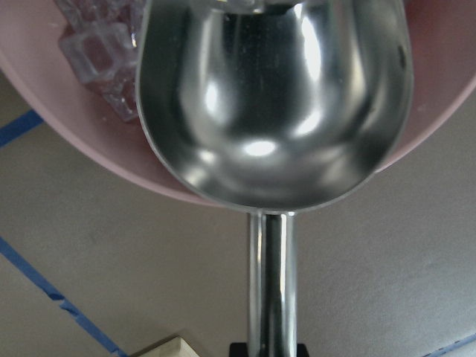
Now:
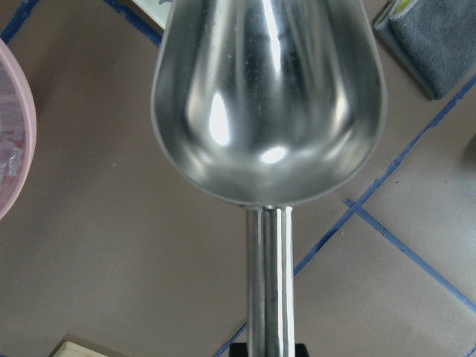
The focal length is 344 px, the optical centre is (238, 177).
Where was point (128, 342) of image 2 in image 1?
out of view
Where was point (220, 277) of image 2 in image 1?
[384, 323]
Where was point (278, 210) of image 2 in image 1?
moved
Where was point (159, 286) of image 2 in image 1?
[318, 311]
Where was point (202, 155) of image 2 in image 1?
moved
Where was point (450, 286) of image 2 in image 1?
out of view
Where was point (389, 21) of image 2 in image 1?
out of view
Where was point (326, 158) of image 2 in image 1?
moved
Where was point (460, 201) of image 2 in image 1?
out of view
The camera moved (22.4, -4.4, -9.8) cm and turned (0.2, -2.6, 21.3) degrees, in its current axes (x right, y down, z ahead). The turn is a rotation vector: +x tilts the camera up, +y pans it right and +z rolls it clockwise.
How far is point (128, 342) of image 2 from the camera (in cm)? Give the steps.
Match in image 1: out of view, so can't triangulate
Estimated depth ≈ 43.2 cm
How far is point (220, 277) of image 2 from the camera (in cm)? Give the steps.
Match in image 1: (384, 323)
Lens distortion: small
Corrected for the turn = (384, 323) rotated by (-0.2, 2.6, -21.3) degrees = (447, 260)
Shift in x = 447 - 220 = 227 px
Pixels from centre = 447 - 238 = 209 px
Depth = (focal length · move right - pixels from centre · move ahead) / shift = (344 · 22.4 - 209 · (-9.8)) / 227 = (7705.6 - (-2048.2)) / 227 = 9753.8 / 227 = 43.0 cm
